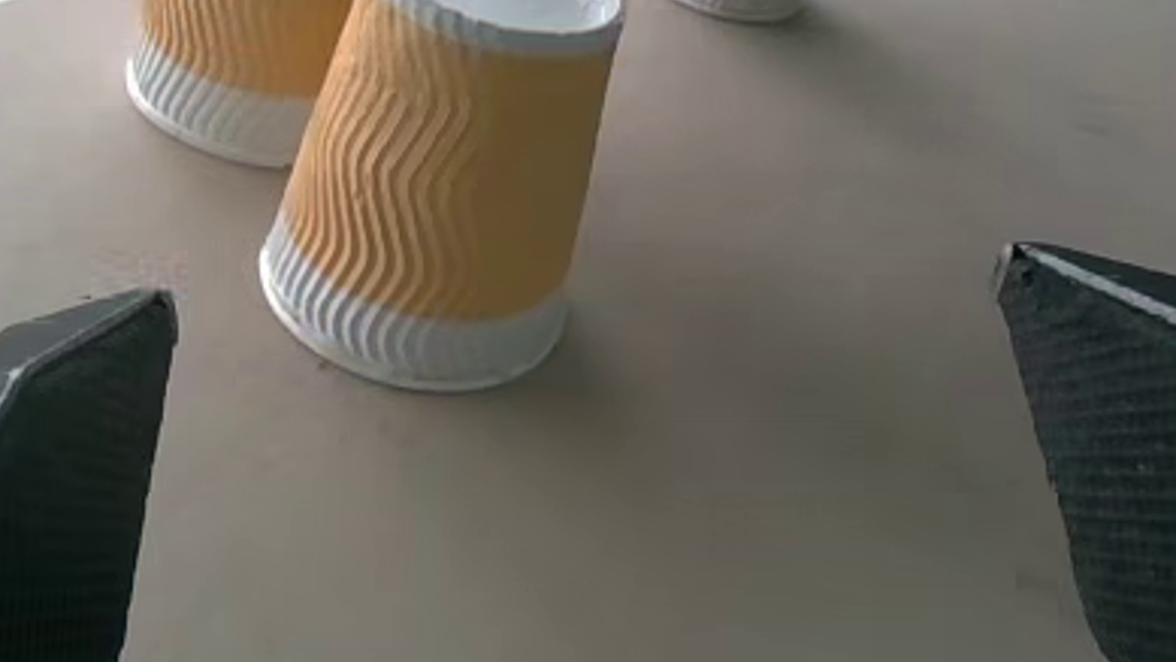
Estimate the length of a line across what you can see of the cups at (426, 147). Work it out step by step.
True span ≈ 5.9 cm
Opposite edges: (310, 124), (589, 179)
Apparent span = √((589 − 310)² + (179 − 124)²) = 284 px
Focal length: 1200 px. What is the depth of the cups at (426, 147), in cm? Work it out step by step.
Depth = focal length × true span ÷ apparent span = 1200 × 5.9 ÷ 284 = 24.9 cm
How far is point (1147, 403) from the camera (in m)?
0.081
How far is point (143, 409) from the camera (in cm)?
9.3
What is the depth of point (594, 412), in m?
0.259
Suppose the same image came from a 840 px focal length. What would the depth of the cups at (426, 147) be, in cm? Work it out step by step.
Depth = focal length × true span ÷ apparent span = 840 × 5.9 ÷ 284 = 17.5 cm
